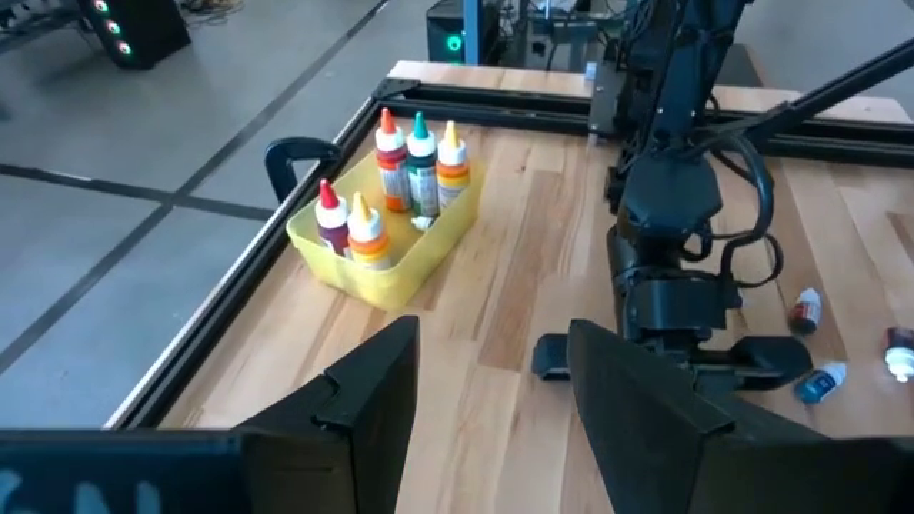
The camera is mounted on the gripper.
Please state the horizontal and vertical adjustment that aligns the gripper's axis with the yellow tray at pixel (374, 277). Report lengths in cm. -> You'd move 8.5 centimetres to the left and 9.5 centimetres down.
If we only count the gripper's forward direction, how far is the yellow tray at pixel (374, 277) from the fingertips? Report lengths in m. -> Roughly 0.276 metres ahead of the tips.
